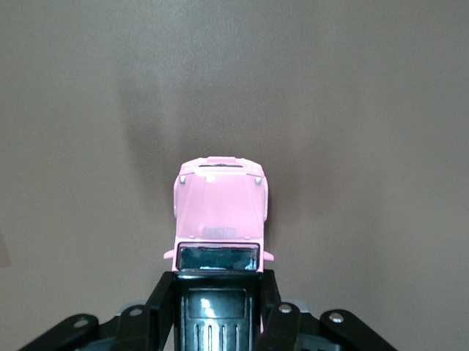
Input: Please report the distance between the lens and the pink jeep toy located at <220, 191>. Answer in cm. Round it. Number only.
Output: 14
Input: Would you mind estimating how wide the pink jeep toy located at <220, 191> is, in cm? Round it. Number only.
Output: 5
